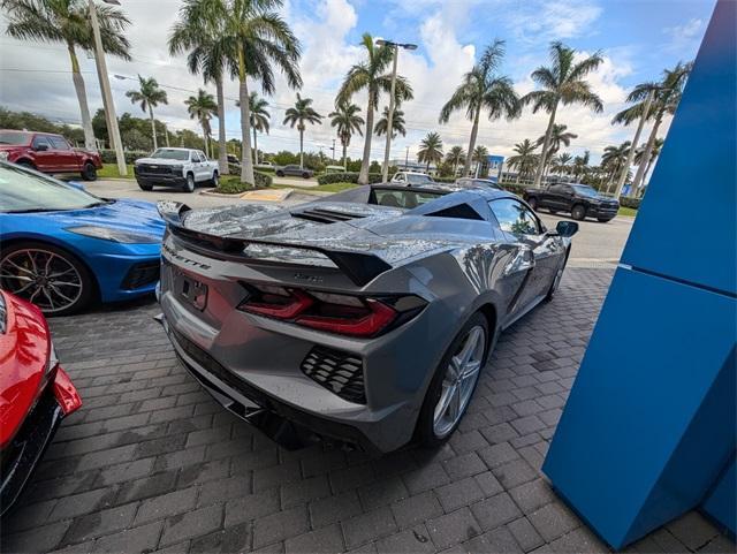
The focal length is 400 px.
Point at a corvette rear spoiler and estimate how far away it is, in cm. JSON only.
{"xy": [237, 244], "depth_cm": 287.5}
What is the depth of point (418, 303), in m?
2.869
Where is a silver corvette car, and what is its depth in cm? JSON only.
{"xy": [355, 305], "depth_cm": 275.1}
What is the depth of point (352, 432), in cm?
279.1
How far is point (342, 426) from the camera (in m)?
2.779
